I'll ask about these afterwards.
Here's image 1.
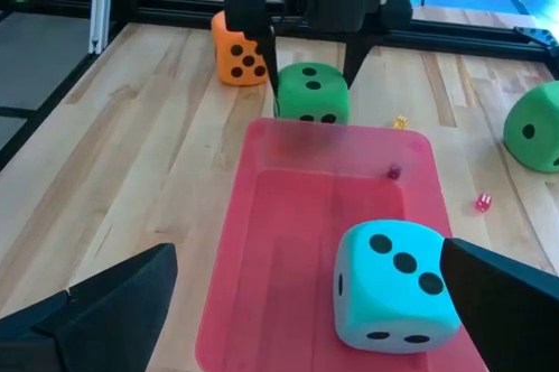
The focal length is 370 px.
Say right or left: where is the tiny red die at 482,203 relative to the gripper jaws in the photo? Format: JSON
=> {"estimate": "right"}
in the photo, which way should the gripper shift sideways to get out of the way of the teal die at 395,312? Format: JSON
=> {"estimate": "left"}
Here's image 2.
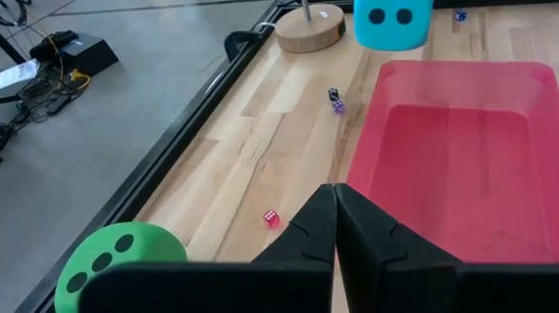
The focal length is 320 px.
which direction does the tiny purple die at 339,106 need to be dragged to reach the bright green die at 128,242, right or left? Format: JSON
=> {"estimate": "left"}
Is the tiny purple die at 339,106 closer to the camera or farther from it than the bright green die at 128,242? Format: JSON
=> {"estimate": "farther"}
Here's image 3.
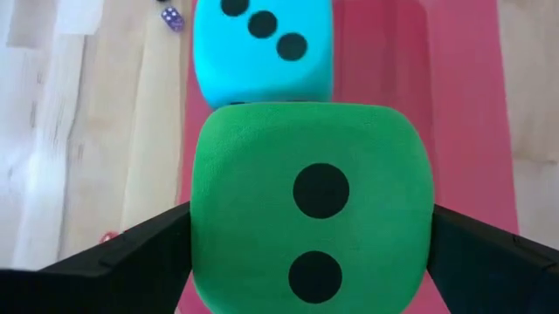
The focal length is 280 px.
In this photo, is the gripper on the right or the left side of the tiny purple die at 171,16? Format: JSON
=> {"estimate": "right"}
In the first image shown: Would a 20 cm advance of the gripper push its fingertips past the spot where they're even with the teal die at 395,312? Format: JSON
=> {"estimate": true}
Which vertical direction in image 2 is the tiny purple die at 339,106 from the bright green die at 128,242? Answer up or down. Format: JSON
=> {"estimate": "up"}
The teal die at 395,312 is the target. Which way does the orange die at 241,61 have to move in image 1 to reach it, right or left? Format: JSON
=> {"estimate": "right"}
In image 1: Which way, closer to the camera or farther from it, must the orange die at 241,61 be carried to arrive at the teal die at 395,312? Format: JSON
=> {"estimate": "closer"}
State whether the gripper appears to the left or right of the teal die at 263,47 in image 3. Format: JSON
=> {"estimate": "right"}
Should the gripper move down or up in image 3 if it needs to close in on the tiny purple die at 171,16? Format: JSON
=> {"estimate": "up"}
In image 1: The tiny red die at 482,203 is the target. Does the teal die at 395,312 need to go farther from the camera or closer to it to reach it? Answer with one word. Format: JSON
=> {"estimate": "farther"}
